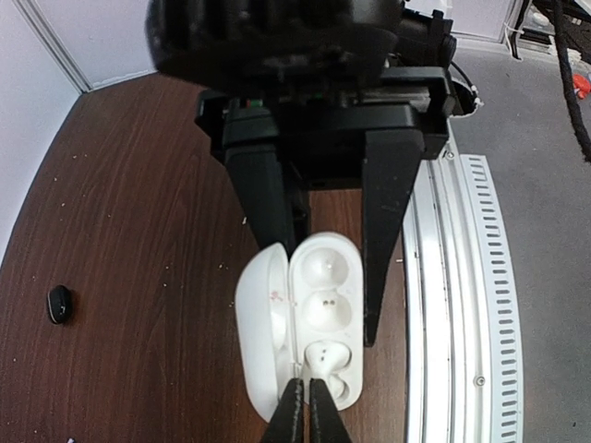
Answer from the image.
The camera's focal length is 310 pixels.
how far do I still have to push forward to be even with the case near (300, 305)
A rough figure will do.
2 centimeters
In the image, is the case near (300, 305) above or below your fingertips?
above
